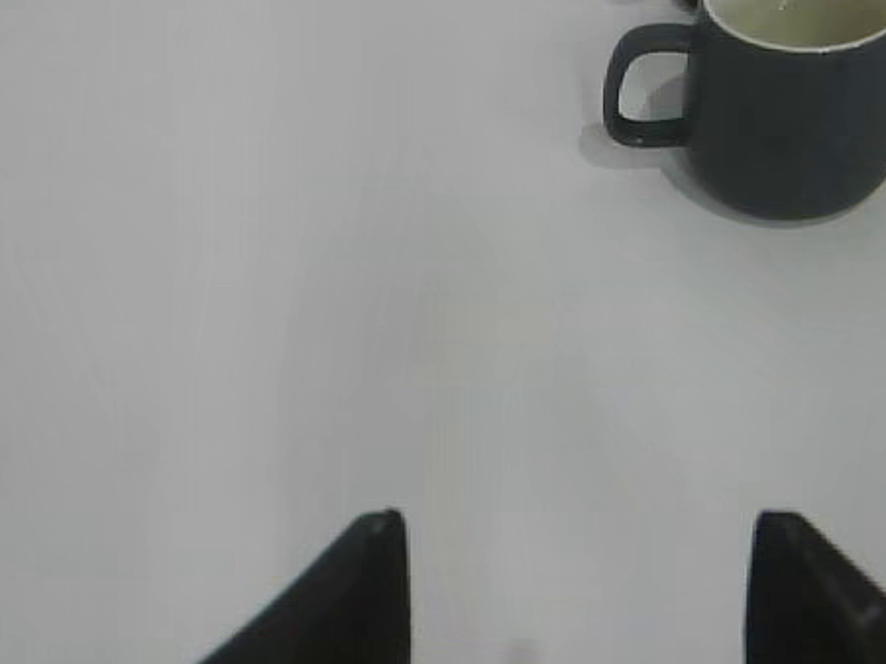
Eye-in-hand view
**In 3D, how far are the fingertips from the cup near (x=796, y=16)? Roughly is fine.**
34 cm

